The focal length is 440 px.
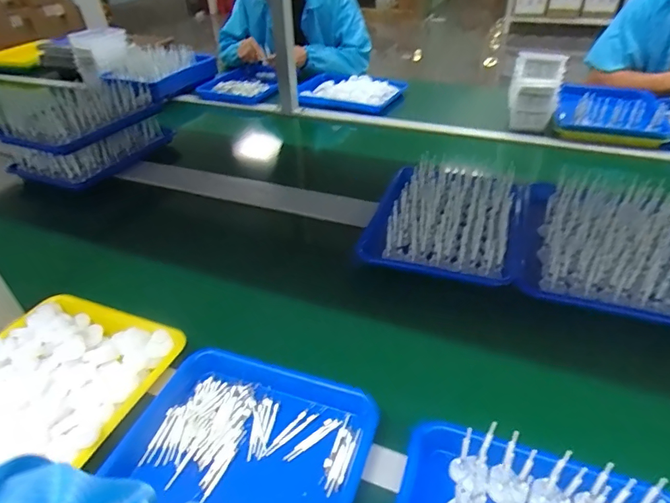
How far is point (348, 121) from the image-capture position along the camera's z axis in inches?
50.57

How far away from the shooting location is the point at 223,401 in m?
0.51

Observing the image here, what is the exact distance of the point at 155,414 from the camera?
0.50m

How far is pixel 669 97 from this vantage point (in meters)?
1.21

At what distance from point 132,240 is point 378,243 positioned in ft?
2.13

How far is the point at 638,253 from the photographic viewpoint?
650mm

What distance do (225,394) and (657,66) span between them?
4.898 feet

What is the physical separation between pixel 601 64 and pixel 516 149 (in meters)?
0.46

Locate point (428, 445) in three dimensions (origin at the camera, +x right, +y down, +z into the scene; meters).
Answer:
(0.098, 0.202, 0.460)

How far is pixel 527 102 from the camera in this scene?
3.621 ft

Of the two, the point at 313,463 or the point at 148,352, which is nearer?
the point at 313,463

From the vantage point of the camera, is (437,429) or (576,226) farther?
(576,226)

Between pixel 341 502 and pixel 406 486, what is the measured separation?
0.07m

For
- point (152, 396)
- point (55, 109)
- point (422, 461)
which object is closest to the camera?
point (422, 461)

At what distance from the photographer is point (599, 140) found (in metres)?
1.08

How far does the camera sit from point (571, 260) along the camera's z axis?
25.83 inches

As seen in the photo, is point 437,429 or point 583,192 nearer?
point 437,429

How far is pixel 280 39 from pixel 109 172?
59.6cm

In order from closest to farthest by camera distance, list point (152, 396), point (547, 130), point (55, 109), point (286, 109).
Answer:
point (152, 396) < point (55, 109) < point (547, 130) < point (286, 109)

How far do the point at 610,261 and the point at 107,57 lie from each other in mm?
1362

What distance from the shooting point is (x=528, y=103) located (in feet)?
3.62

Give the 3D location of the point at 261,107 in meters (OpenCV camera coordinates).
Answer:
(-0.212, -0.416, 1.275)

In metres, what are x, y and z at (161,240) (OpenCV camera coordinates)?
(-0.424, -0.027, 1.081)
